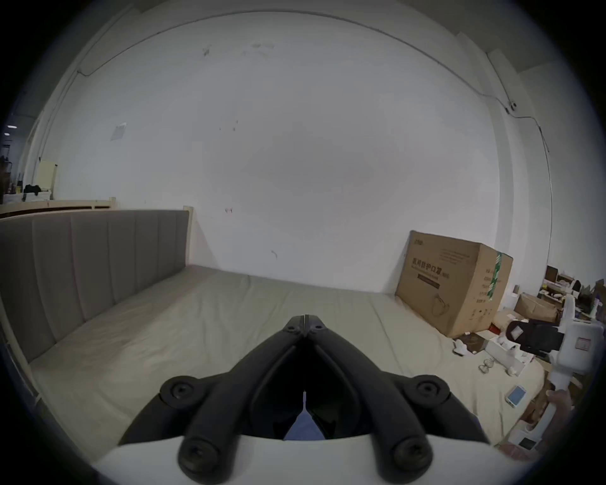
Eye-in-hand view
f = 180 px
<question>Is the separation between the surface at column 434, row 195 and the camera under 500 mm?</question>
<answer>no</answer>
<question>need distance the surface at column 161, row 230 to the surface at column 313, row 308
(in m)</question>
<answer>0.846 m</answer>
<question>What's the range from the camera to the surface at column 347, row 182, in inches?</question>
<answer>Maybe 42.5 in.</answer>
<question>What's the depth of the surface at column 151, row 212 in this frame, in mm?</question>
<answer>Roughly 622 mm.</answer>
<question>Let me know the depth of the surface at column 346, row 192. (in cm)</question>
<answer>108.9 cm from the camera.</answer>
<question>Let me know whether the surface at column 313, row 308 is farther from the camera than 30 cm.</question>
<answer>yes</answer>
